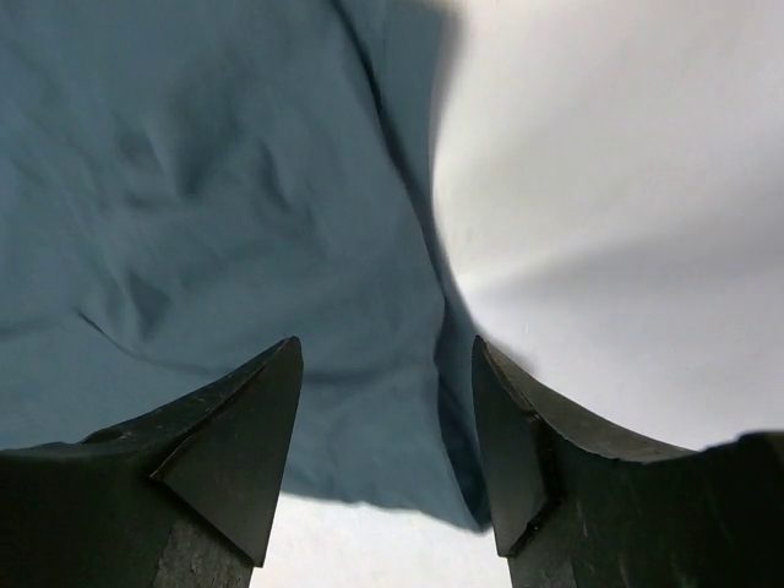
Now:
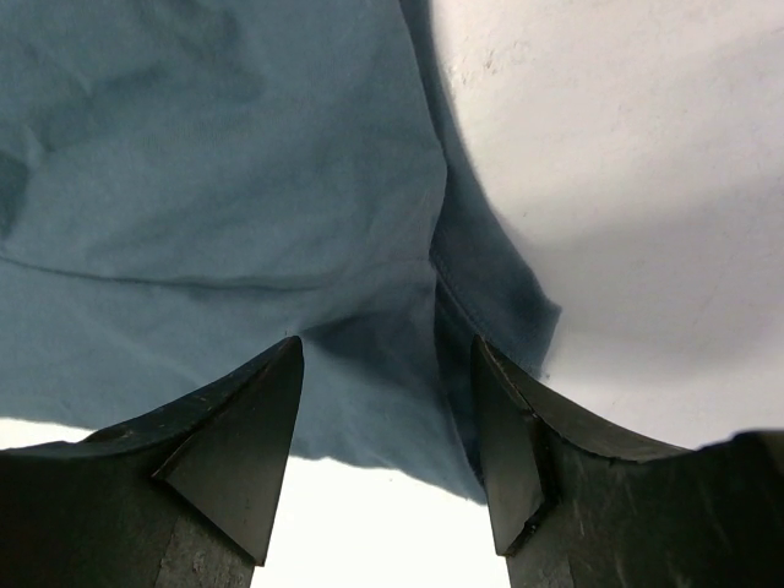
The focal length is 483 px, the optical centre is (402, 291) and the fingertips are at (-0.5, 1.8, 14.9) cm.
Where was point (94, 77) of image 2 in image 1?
[224, 243]
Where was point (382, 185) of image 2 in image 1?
[404, 312]
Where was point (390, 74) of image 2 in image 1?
[407, 245]
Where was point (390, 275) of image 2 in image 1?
[410, 369]
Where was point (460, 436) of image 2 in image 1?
[458, 483]
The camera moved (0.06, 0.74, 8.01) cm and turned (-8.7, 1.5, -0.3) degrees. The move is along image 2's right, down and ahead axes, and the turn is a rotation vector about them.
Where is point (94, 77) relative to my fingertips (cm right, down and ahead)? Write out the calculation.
Match in image 1: (224, 243)
Lens distortion: small
Corrected for the turn = (224, 243) rotated by (8.7, -1.5, 0.3) degrees = (205, 165)
Shift in x = 205 - 94 = 111 px
Pixels from centre = 205 - 402 = -197 px
Depth = (focal length · move right - pixels from centre · move ahead) / shift = (483 · 0.06 - (-197) · 8.01) / 111 = (28.98 - (-1577.97)) / 111 = 1606.95 / 111 = 14.5 cm
Right of the camera ≈ -9.4 cm
Down from the camera ≈ -6.5 cm
Offset = (right, down, depth) - fingertips = (-9.4, -6.5, 14.5) - (-0.5, 1.8, 14.9) = (-8.9, -8.3, -0.4) cm
Is that point where the fingertips would close? no
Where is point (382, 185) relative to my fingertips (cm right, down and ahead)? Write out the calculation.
Match in image 1: (404, 312)
Lens distortion: small
Corrected for the turn = (404, 312) rotated by (8.7, -1.5, 0.3) degrees = (391, 238)
Shift in y = 238 - 185 = 53 px
Pixels from centre = 238 - 291 = -53 px
Depth = (focal length · move down - pixels from centre · move ahead) / shift = (483 · 0.74 - (-53) · 8.01) / 53 = (357.42 - (-424.53)) / 53 = 781.95 / 53 = 14.8 cm
Right of the camera = (x - centre x) · depth / focal length = (382 - 402) · 14.8 / 483 = -0.6 cm
Down from the camera = (y - centre y) · depth / focal length = (185 - 291) · 14.8 / 483 = -3.2 cm
Offset = (right, down, depth) - fingertips = (-0.6, -3.2, 14.8) - (-0.5, 1.8, 14.9) = (-0.1, -5.0, -0.1) cm
Is that point where the fingertips would close? no
